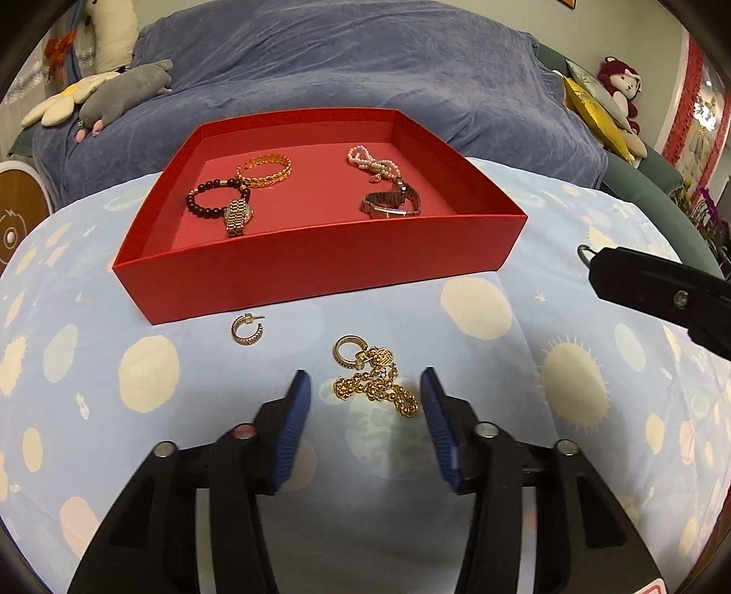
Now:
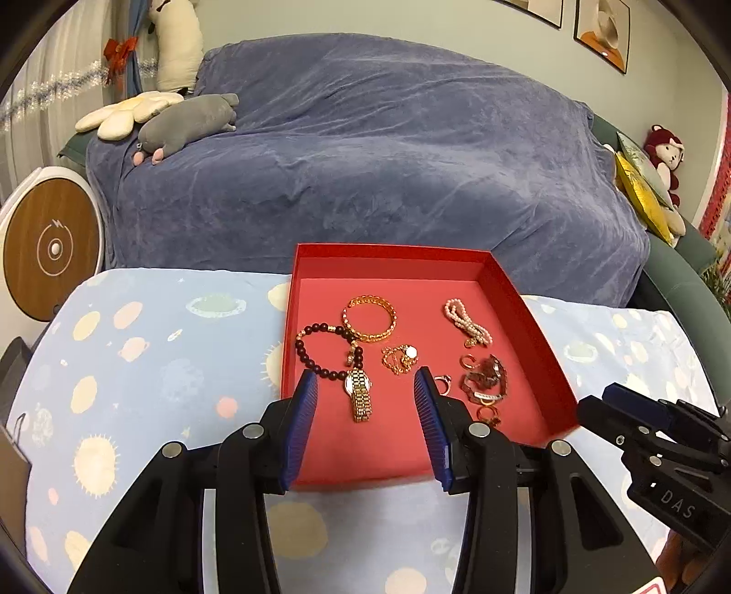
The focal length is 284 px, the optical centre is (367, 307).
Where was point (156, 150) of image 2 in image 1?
[95, 123]
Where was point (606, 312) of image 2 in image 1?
[552, 181]
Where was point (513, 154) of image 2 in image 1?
[450, 75]
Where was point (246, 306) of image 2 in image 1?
hidden
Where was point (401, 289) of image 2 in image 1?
[304, 151]
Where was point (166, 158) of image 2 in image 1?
[105, 128]
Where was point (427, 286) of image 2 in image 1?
[333, 147]
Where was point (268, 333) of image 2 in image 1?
hidden
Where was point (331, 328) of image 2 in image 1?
[223, 182]
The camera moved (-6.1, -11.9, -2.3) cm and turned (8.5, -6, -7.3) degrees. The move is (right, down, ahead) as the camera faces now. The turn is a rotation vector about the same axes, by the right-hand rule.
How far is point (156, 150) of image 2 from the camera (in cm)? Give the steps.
Match in image 1: (95, 123)
Lens distortion: too large to triangulate
Depth ~ 65.4 cm
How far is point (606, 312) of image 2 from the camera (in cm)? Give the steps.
Match in image 1: (552, 181)
Lens distortion: too large to triangulate
Depth ~ 36.6 cm
